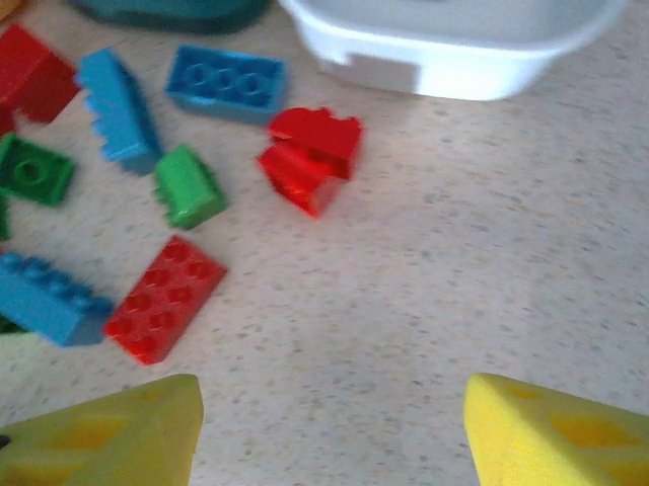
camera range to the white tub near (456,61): 0.18 meters
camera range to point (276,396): 0.21 meters
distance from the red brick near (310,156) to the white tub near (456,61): 0.08 meters
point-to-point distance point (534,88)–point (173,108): 0.22 meters
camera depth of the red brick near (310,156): 0.20 meters
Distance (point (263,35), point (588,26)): 0.18 meters
